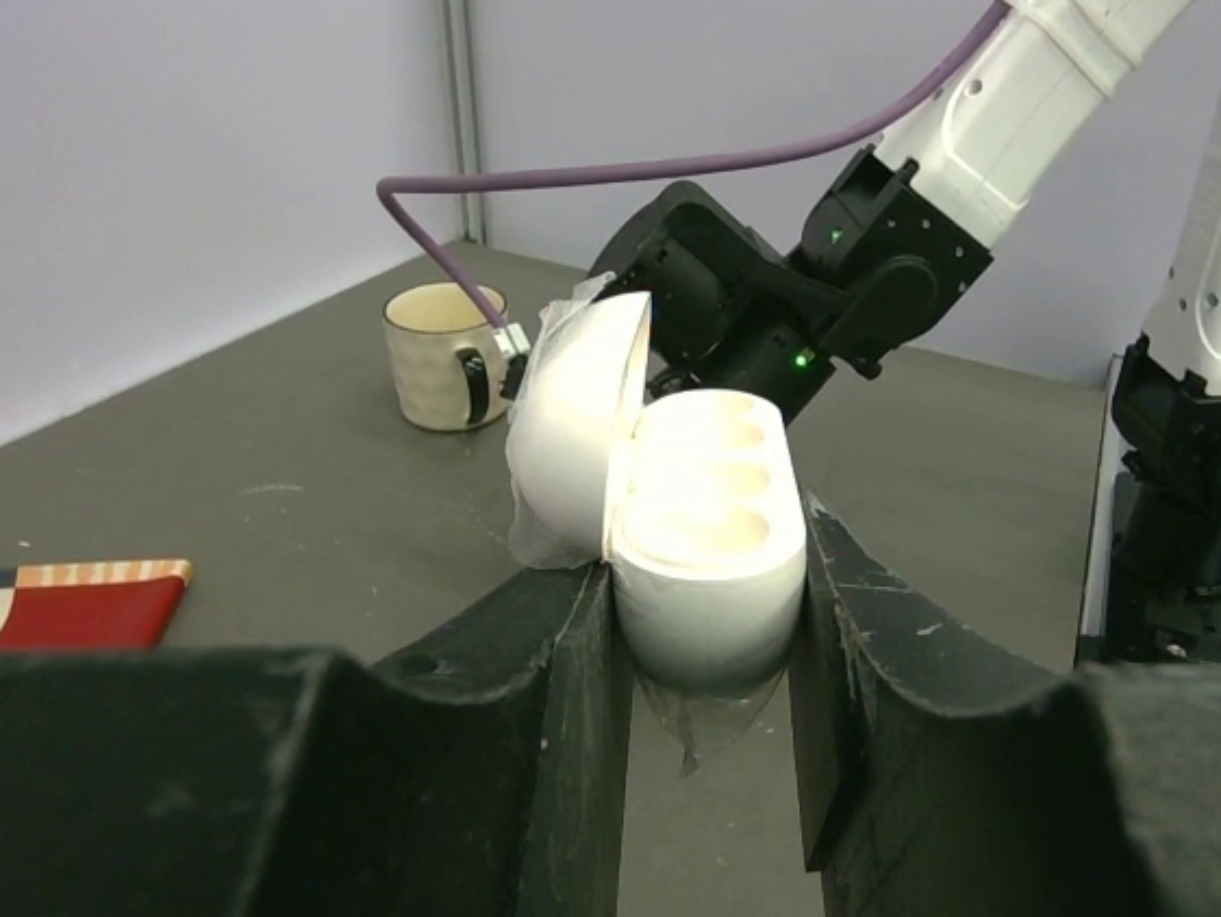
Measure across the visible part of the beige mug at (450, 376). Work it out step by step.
True span ~ 11.5 cm
Edges: (429, 286), (463, 430)
Span in the image = sqrt((463 - 429)**2 + (430 - 286)**2) = 148 px
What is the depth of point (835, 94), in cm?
79.0
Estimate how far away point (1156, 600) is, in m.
0.494
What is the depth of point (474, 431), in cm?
63.8
